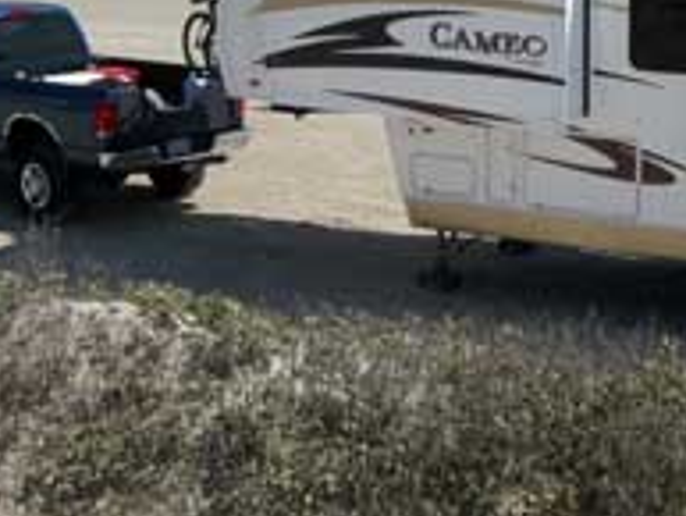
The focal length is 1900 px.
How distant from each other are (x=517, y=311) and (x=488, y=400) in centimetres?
480

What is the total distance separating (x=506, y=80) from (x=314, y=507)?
16.2 ft

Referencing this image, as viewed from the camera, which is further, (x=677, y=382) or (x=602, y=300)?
(x=602, y=300)

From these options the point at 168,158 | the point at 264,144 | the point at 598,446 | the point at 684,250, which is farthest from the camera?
the point at 264,144

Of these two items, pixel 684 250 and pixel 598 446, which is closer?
pixel 598 446

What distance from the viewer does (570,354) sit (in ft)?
30.9

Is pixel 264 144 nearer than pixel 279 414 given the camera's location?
No

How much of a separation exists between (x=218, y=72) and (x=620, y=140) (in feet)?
13.6

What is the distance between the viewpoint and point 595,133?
1242 centimetres

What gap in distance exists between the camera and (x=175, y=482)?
351 inches

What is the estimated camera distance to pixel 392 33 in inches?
516

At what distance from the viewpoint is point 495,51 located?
12.6 m

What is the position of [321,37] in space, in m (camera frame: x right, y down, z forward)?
(-0.14, -1.55, 13.48)

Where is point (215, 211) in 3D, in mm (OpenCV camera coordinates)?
(-1053, -389, 16236)

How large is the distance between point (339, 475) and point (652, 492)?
143cm

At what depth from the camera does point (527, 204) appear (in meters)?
12.8

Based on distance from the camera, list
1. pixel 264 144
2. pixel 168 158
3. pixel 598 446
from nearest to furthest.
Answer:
1. pixel 598 446
2. pixel 168 158
3. pixel 264 144

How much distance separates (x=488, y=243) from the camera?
49.7 ft

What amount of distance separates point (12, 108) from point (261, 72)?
2905mm

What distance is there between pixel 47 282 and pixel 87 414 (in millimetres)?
1653

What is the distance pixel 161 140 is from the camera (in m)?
15.6

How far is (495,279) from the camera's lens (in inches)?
560

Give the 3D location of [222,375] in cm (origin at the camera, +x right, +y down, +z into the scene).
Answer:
(-59, 58, 967)
